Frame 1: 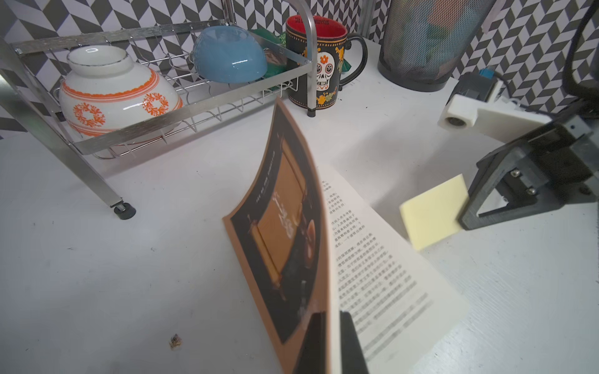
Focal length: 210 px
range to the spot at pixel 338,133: 37 cm
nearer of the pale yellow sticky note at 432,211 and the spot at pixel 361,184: The pale yellow sticky note at 432,211
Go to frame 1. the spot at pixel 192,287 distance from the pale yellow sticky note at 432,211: 25 cm
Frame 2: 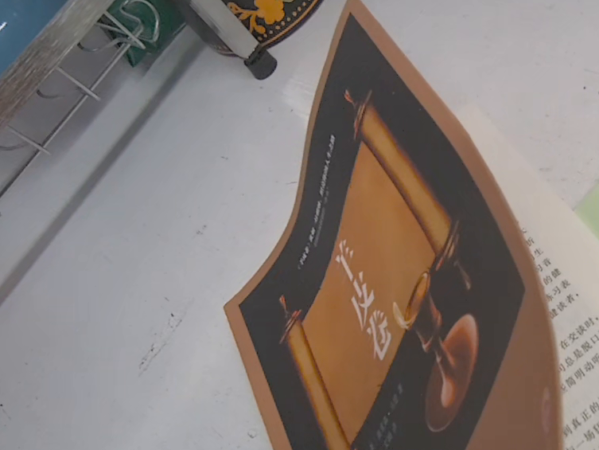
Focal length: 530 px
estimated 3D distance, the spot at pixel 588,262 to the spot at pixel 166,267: 22 cm
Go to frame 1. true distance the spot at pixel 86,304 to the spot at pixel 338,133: 36 cm
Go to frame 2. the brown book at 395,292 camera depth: 19 cm
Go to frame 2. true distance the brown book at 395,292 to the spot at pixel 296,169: 12 cm
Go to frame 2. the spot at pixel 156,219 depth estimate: 34 cm
